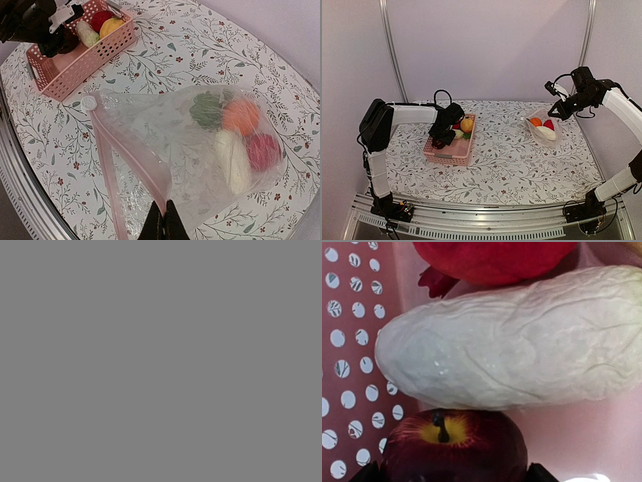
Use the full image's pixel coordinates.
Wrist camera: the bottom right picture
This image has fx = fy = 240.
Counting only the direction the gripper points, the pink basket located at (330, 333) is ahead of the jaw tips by 3 cm.
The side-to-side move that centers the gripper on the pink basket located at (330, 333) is 6 cm left.
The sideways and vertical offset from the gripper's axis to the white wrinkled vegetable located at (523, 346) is 2 cm right and 6 cm up.
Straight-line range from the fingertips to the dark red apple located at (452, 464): 3 cm.
